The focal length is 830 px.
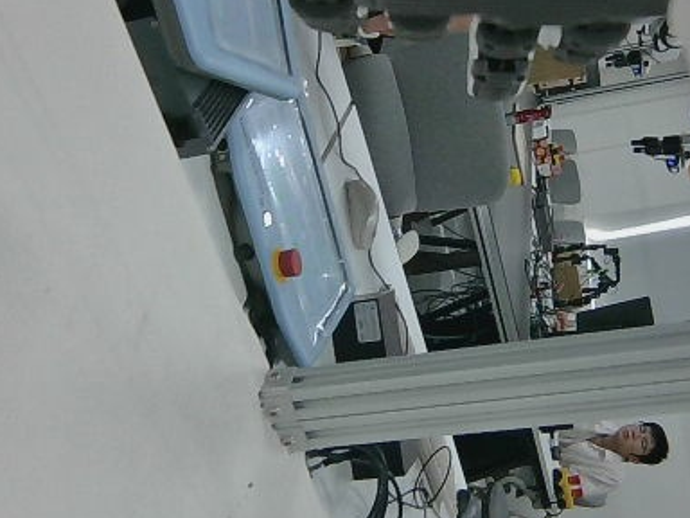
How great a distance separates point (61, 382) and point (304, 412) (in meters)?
0.252

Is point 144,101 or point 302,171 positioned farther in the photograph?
point 302,171

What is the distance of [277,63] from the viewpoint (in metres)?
0.785

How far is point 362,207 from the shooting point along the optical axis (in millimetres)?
1263

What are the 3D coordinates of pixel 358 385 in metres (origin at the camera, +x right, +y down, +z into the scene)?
(0.011, 0.099, 0.661)

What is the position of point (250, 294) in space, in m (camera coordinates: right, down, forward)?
(-0.096, 0.036, 0.873)

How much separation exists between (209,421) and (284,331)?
27.4cm

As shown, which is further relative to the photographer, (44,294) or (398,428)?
(398,428)

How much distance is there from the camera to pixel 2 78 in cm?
44.8

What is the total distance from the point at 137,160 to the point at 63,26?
0.318 ft

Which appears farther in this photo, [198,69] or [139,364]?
[198,69]

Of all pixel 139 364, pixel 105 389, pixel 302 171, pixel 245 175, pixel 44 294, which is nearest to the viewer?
pixel 44 294

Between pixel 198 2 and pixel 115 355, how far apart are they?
0.925 ft

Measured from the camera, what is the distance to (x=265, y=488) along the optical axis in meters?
0.671

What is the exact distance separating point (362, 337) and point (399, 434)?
0.419 meters

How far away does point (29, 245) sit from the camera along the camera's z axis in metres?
0.452

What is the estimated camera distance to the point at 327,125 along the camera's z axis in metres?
1.191

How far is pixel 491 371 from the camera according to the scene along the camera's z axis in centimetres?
62.7

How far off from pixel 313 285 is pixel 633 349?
0.444m

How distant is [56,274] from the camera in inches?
18.45

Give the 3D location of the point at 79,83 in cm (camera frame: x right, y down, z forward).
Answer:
(-15.8, -10.5, 50.9)

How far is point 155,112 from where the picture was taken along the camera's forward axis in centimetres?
58.7

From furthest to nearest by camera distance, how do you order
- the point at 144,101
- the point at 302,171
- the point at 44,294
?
the point at 302,171 > the point at 144,101 > the point at 44,294
